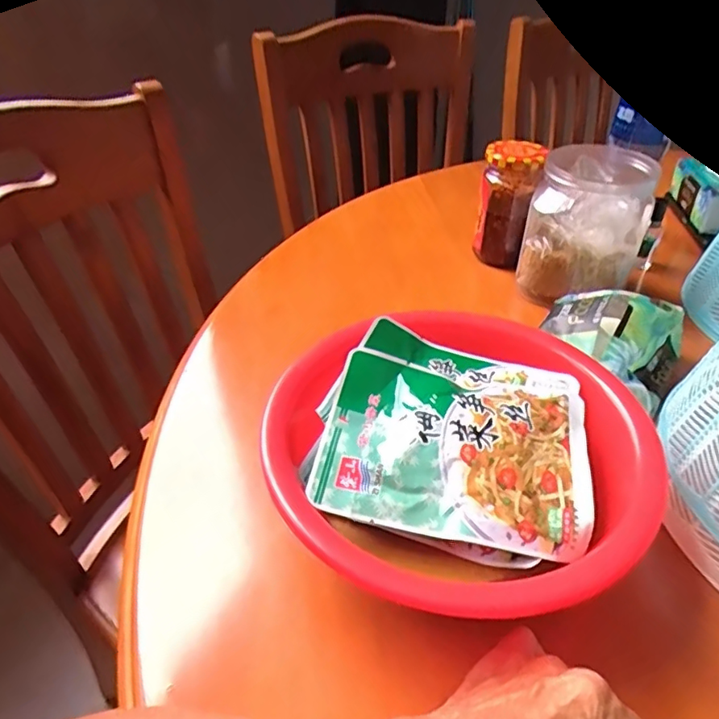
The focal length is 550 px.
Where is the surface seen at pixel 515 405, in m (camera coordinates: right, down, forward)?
(0.097, 0.028, 0.343)

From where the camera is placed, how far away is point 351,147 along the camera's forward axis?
1073mm

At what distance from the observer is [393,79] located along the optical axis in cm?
105.6

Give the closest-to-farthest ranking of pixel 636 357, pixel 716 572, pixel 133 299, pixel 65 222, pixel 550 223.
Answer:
pixel 716 572
pixel 636 357
pixel 550 223
pixel 65 222
pixel 133 299

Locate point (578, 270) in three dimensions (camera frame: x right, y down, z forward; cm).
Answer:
(21.0, -8.6, 53.1)

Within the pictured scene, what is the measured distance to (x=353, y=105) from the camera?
104.4cm

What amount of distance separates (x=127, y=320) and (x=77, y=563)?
471 millimetres

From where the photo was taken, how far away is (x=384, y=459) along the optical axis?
31.8 centimetres

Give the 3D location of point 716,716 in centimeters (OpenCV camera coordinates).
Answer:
(18.0, 18.0, 27.9)

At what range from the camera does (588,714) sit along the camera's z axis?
0.224 metres

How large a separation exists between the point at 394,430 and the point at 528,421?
81 millimetres

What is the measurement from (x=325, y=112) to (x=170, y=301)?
0.451 meters

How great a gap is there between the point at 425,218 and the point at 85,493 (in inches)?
22.13

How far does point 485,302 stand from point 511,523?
0.389 meters

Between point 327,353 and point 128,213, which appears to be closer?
point 327,353

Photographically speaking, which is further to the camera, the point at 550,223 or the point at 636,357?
the point at 550,223

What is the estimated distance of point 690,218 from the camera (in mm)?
686

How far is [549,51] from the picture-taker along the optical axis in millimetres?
1161

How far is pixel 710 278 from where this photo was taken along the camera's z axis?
0.539m

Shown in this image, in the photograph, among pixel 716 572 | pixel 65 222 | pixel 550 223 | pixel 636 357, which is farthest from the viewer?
pixel 65 222

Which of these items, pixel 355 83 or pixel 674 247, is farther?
pixel 355 83

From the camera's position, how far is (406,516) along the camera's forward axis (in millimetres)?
301

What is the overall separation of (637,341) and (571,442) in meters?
0.147
